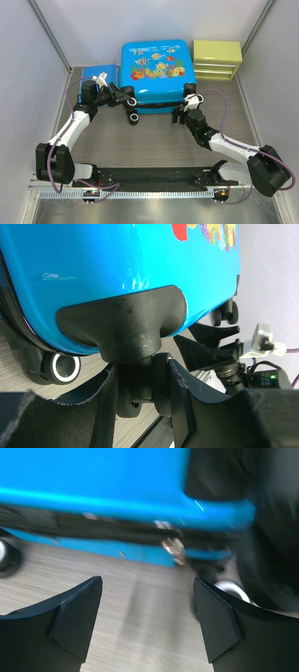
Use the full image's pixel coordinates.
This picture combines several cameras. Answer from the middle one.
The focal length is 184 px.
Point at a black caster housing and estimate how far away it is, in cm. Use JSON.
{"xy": [126, 331], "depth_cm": 11.0}
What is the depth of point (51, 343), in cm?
12.3
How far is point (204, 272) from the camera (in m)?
0.190
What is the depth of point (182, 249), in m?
0.146
